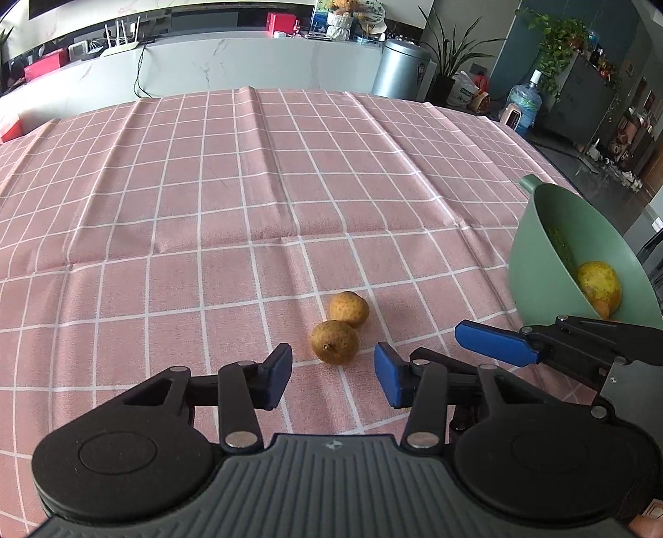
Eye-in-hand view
Query: Find the depth of the grey bin located at (398, 66). I need it in cm.
Result: 128.1 cm
Query: How far apart are the grey bin located at (398, 66) and the green bowl located at (539, 257) in real space, point to point? I need it in cm.
Result: 153.0 cm
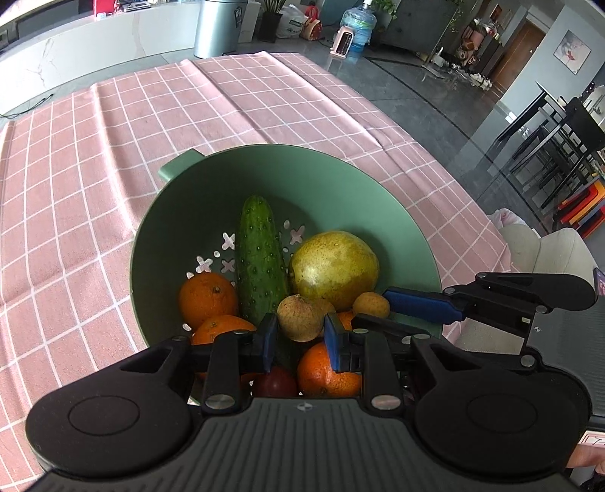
Query: Find the depth of the small brown fruit located at (298, 318). I need it in cm.
Result: 14.5 cm
Query: How far apart are the bumpy cucumber located at (261, 265) and the orange located at (207, 298) in real space, point to point? I need it in cm.
Result: 4.4 cm
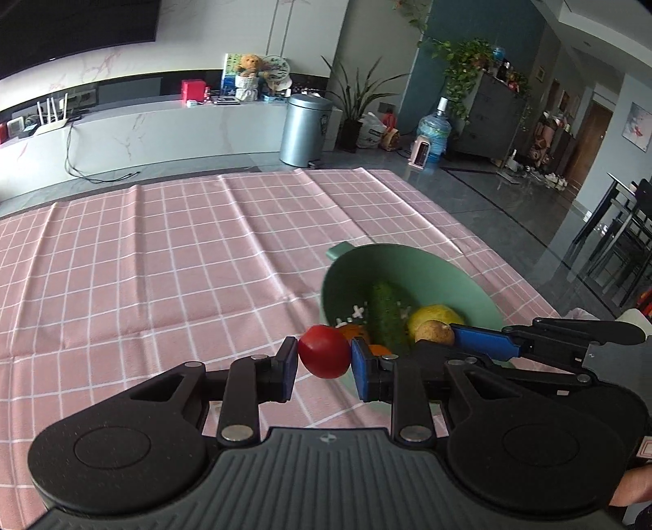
Query: Find the depth of the surface at (554, 179). I need it in cm.
Result: 389.4 cm
Query: How far apart are the steel bin located at (304, 129) and the red tomato located at (324, 356) in real space, point to point? I need it in cm.
Result: 162.0 cm
